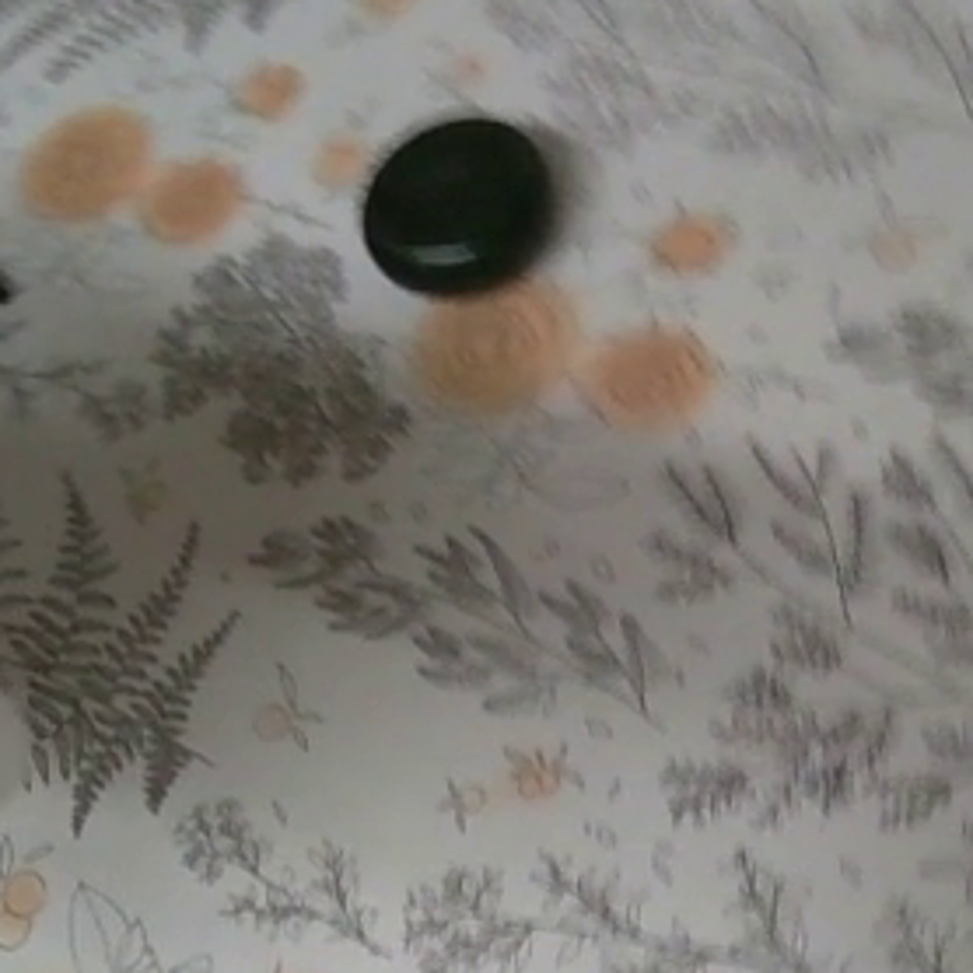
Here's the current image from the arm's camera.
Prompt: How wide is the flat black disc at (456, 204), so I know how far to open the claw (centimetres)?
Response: about 4.8 cm

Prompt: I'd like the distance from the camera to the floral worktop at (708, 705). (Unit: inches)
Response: about 11.3 in

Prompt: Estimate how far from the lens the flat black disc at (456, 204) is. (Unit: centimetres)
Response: about 32.4 cm

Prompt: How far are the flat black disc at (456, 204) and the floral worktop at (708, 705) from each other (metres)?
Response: about 0.137 m

